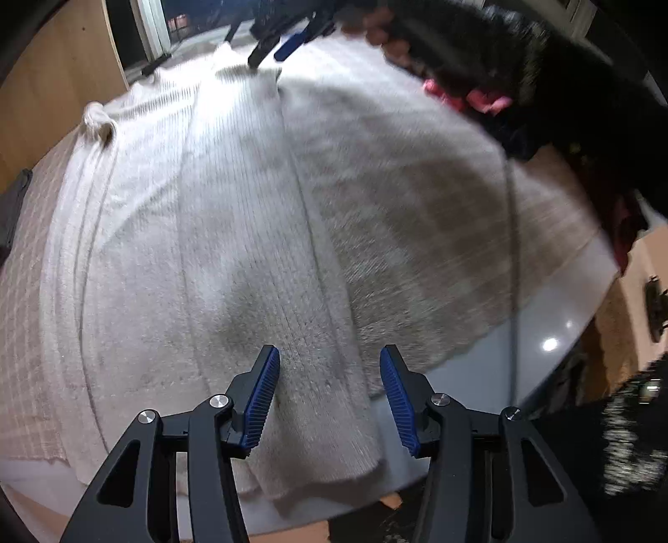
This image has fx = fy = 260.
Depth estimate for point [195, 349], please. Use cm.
13cm.
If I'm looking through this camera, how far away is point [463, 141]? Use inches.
8in.
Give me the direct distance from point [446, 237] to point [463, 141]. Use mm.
135mm.
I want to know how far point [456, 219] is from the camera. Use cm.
18cm.
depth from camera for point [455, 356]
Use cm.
15cm.
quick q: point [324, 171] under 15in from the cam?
Yes.
